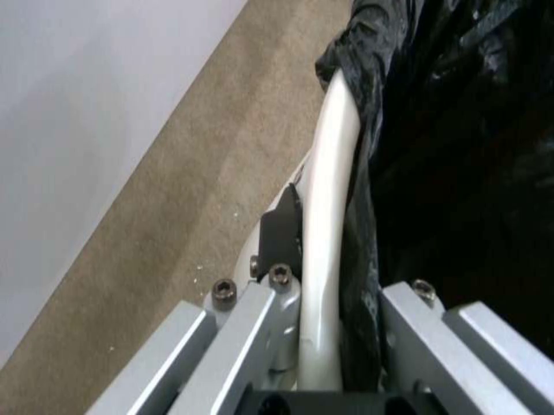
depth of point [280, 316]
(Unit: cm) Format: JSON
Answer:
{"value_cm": 9.3}
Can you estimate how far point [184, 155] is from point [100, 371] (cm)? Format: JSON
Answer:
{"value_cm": 33.7}
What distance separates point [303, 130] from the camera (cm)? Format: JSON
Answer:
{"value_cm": 79.3}
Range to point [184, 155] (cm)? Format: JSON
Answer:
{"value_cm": 61.5}
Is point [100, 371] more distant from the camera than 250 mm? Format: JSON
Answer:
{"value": true}
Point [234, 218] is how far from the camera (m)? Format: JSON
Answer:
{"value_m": 0.611}
